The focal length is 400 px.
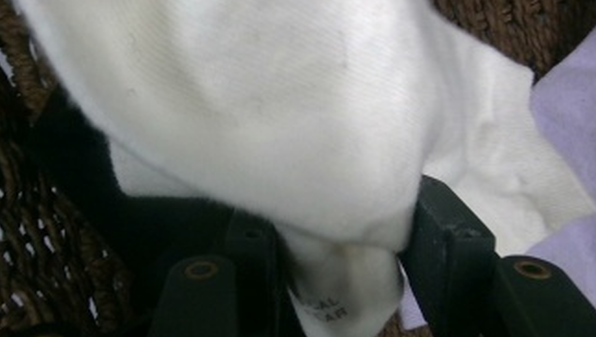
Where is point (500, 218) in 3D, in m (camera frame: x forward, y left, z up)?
(0.121, -0.063, -0.016)

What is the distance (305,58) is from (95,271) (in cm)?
12.5

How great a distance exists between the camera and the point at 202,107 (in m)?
0.084

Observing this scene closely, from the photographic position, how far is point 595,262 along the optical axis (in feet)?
0.480

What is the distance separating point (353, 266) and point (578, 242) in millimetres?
111

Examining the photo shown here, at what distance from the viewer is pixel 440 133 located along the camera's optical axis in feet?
0.310

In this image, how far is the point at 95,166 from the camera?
0.478 ft

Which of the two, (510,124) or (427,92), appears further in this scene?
(510,124)

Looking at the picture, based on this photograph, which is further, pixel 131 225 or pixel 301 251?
pixel 131 225

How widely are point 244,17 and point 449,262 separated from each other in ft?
0.200

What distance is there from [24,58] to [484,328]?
0.174m

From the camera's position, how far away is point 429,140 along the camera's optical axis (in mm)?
90

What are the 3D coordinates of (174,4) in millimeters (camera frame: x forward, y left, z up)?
(78, 23, 31)

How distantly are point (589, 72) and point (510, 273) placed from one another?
0.117 metres

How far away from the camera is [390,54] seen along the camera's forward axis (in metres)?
0.082

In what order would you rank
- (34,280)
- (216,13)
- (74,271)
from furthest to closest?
(74,271), (34,280), (216,13)

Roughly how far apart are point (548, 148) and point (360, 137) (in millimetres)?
86

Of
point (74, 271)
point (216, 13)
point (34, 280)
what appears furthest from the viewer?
point (74, 271)

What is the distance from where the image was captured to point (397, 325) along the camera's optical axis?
0.167 meters

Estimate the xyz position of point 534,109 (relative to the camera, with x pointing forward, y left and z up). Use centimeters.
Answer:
(15.0, -9.0, 2.2)

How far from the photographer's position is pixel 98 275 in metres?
0.156

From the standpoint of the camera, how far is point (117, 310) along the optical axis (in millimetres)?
158

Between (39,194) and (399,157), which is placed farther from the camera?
(39,194)
